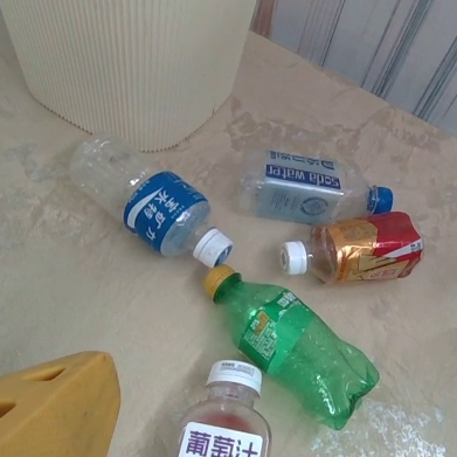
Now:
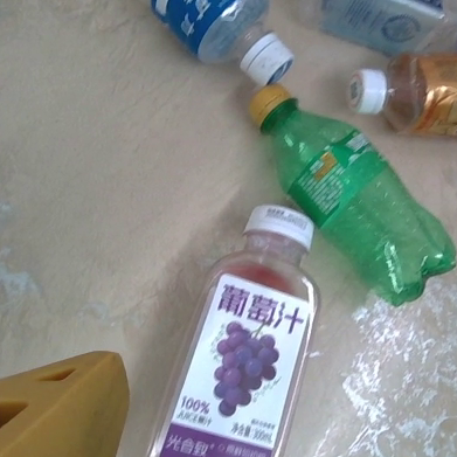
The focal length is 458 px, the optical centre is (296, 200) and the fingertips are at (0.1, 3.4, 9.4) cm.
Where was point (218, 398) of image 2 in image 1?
out of view
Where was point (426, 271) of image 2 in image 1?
[351, 394]
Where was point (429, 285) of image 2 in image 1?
[372, 409]
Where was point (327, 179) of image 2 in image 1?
[264, 332]
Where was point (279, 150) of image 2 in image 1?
[230, 314]
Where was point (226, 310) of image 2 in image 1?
[192, 452]
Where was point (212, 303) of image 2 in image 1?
[180, 448]
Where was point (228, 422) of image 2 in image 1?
out of view
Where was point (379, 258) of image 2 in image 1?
[314, 390]
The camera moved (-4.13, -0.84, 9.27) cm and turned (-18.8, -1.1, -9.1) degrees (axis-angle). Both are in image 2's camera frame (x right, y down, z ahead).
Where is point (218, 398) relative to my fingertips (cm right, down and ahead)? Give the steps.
Match in image 1: out of view, so can't triangulate
Depth: about 22.3 cm
Right of the camera = (x - centre x) * depth / focal length = (218 - 296) * 22.3 / 458 = -3.8 cm
Down from the camera = (y - centre y) * depth / focal length = (398 - 200) * 22.3 / 458 = 9.6 cm
From the fingertips = (right, down, depth) - fingertips = (-3.8, 9.6, 22.3) - (0.1, 3.4, 9.4) = (-3.9, 6.2, 12.9) cm
Between the fingers? no
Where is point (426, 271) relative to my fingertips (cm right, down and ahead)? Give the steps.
Match in image 1: (351, 394)
Lens distortion: small
With the camera's turn undone = (351, 394) rotated by (18.8, 1.1, 9.1) degrees = (338, 240)
Shift in x = 338 - 426 = -88 px
Pixels from centre = 338 - 296 = 42 px
Depth = (focal length * move right - pixels from centre * move ahead) / shift = (458 * (-4.13) - 42 * 9.27) / (-88) = (-1891.54 - 389.34) / (-88) = -2280.88 / (-88) = 25.9 cm
Right of the camera = (x - centre x) * depth / focal length = (426 - 296) * 25.9 / 458 = 7.4 cm
Down from the camera = (y - centre y) * depth / focal length = (271 - 200) * 25.9 / 458 = 4.0 cm
From the fingertips = (right, down, depth) - fingertips = (7.4, 4.0, 25.9) - (0.1, 3.4, 9.4) = (7.3, 0.6, 16.5) cm
Between the fingers? no
